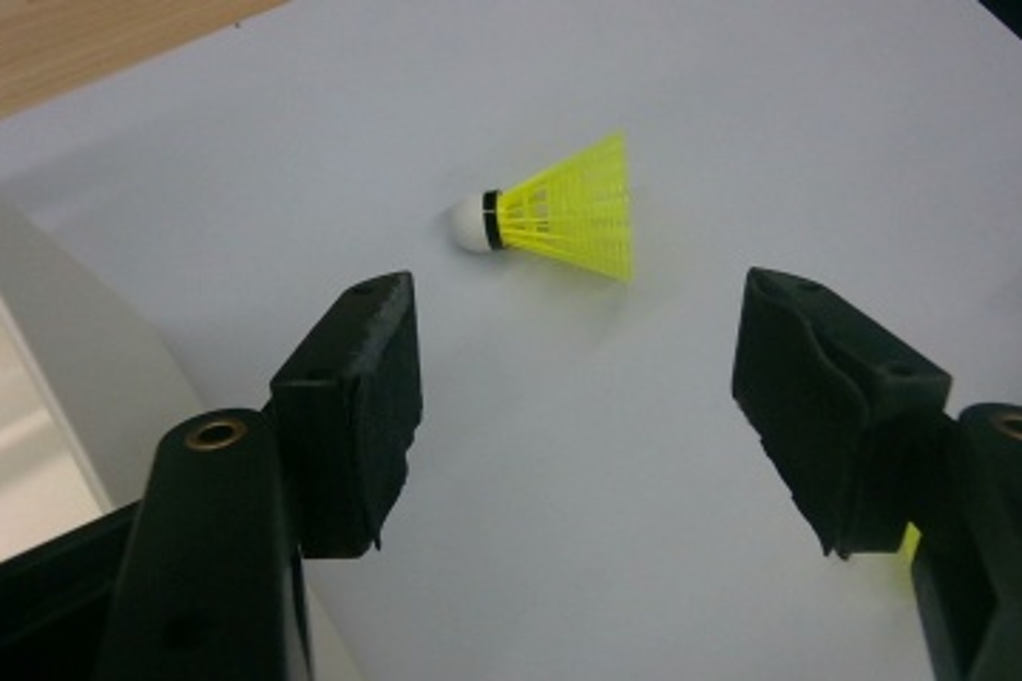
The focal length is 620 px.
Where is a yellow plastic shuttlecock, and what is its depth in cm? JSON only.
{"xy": [555, 219], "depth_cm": 25.7}
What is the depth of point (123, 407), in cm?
14.0
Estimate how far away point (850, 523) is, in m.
0.079
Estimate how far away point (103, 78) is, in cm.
29.4
